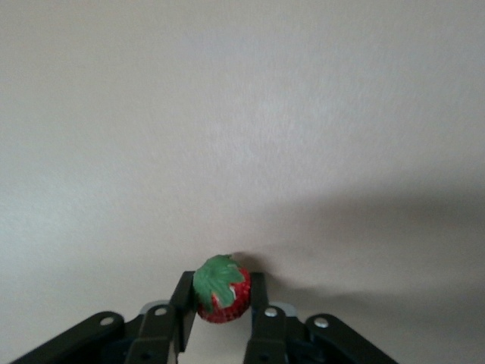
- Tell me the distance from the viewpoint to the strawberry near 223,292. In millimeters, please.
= 132
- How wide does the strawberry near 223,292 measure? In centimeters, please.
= 2.7
